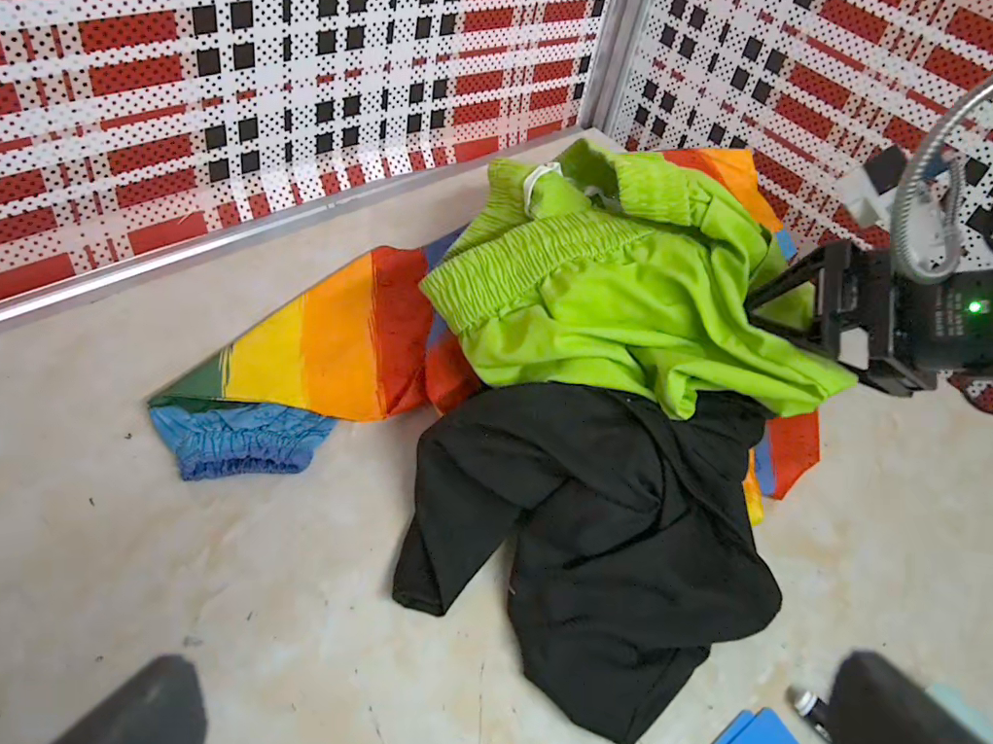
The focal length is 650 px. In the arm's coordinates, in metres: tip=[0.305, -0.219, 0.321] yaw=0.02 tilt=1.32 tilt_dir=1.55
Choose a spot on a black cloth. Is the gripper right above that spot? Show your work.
Black cloth: pixel (609, 550)
Going straight down, the gripper lands: below the picture
Offset right in the picture ≈ 0.113 m
Offset up in the picture ≈ 0.187 m
Picture right, in the arm's axes = (cos(yaw), sin(yaw)) = (cos(0.02), sin(0.02)) = (1.000, 0.020)
Picture up, in the arm's axes = (-sin(yaw), cos(yaw)) = (-0.020, 1.000)
Move = offset right * picture right + offset up * picture up = 0.113 * (1.000, 0.020) + 0.187 * (-0.020, 1.000) = (0.109, 0.189) m
New position = tip + move = (0.305, -0.219) + (0.109, 0.189) = (0.414, -0.030) m
Length of the move = sqrt(0.109^2 + 0.189^2) = 0.218 m
Lined up (within 0.02 m)? 0.218 >= 0.02, so no
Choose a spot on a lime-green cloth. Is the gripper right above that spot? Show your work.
Lime-green cloth: pixel (628, 288)
Going straight down, the gripper lands: below the picture
Offset right in the picture ≈ 0.115 m
Offset up in the picture ≈ 0.315 m
Picture right, in the arm's axes = (cos(yaw), sin(yaw)) = (cos(0.02), sin(0.02)) = (1.000, 0.020)
Picture up, in the arm's axes = (-sin(yaw), cos(yaw)) = (-0.020, 1.000)
Move = offset right * picture right + offset up * picture up = 0.115 * (1.000, 0.020) + 0.315 * (-0.020, 1.000) = (0.109, 0.317) m
New position = tip + move = (0.305, -0.219) + (0.109, 0.317) = (0.414, 0.098) m
Length of the move = sqrt(0.109^2 + 0.317^2) = 0.335 m
Lined up (within 0.02 m)? 0.335 >= 0.02, so no
